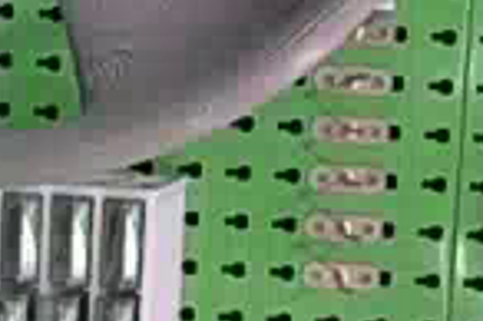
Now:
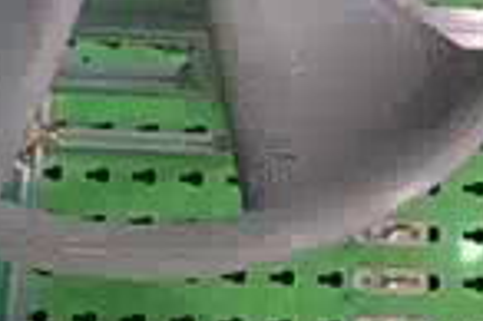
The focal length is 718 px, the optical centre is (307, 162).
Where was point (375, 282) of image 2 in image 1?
[334, 132]
